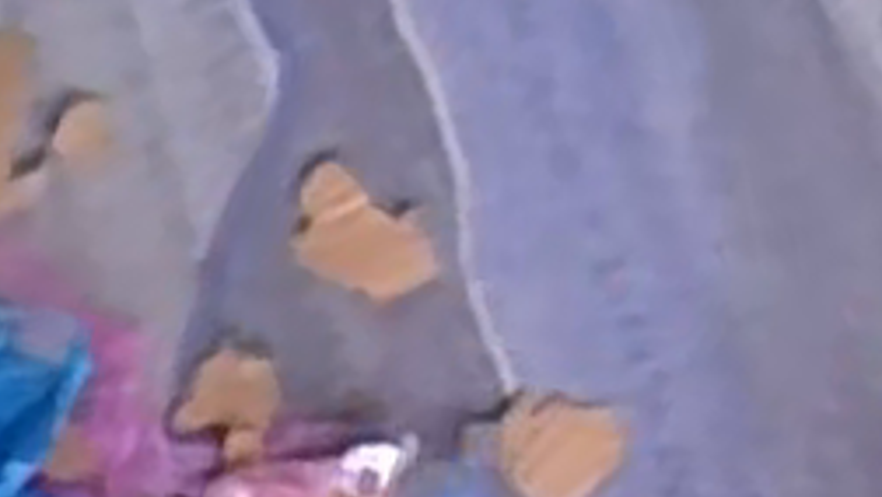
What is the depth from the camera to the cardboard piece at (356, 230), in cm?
127.5
